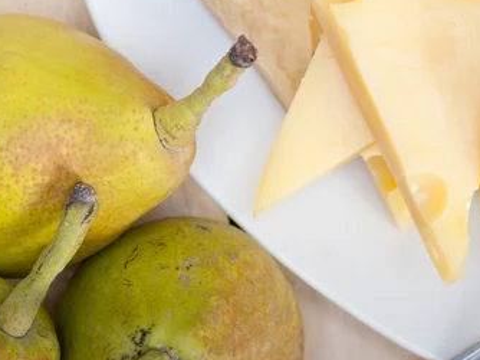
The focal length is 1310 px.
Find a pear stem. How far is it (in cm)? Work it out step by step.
Location: (48, 264)
Endpoints: (6, 333), (94, 190)
Size in pixels = √((94 − 6)² + (333 − 190)²) = 168 px
Physical size ≈ 4.2 cm
Depth = focal length × physical size ÷ size in pixels = 1310 × 4.2 ÷ 168 = 32.8 cm
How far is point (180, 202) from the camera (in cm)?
40.7
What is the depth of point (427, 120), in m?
0.371
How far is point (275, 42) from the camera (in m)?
0.391
